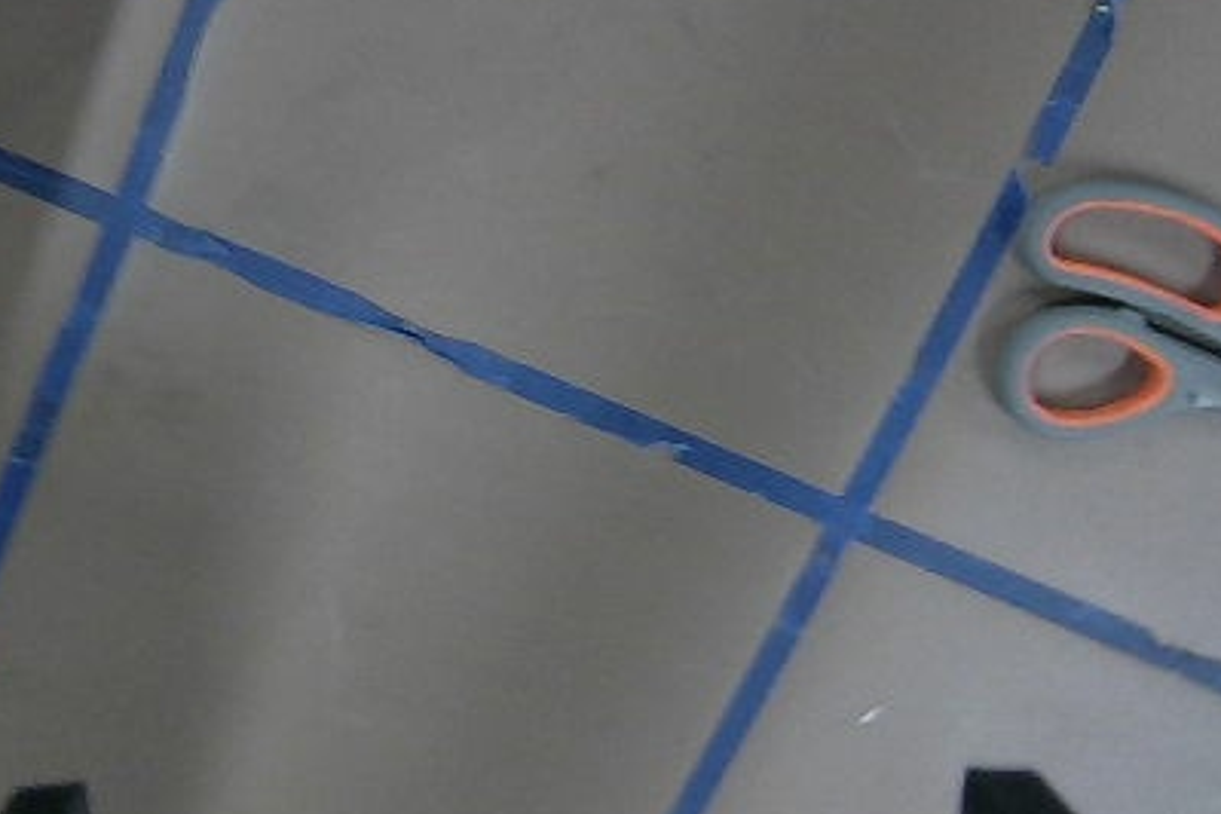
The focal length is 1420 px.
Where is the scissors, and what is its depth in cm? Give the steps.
Location: (1194, 344)
Edges: (1190, 409), (1207, 205)
Apparent span = sqrt((1207 - 1190)^2 + (409 - 205)^2) = 205 px
Real span ≈ 6.1 cm
Distance from the camera = focal length * real span / apparent span = 1420 * 6.1 / 205 = 42.3 cm
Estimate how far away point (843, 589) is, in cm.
44.1
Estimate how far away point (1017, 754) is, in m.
0.45
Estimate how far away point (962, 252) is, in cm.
41.8
